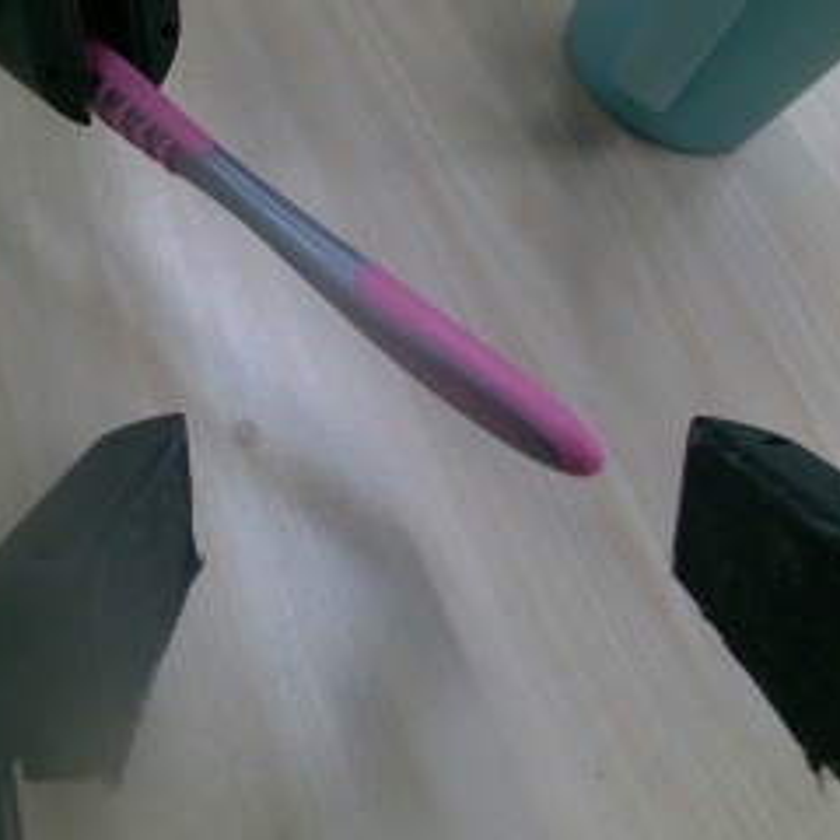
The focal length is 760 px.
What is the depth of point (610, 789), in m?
0.148
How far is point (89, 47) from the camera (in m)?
0.126
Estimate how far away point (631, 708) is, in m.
0.155
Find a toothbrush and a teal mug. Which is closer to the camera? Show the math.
Toothbrush: at (435, 351), depth ≈ 11.2 cm
Teal mug: at (747, 68), depth ≈ 19.3 cm
Depths: 11.2 < 19.3
Answer: toothbrush
